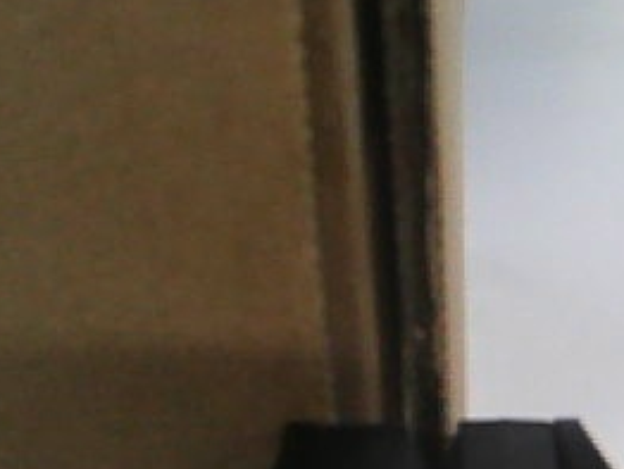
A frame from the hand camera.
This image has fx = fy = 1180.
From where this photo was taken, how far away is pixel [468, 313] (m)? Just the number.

0.398

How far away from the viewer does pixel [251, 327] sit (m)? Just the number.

0.112

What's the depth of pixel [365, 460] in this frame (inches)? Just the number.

3.9

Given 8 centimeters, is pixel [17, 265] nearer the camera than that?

no

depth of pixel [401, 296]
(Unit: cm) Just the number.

10.9

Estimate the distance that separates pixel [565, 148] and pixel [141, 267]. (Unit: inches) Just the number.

15.2

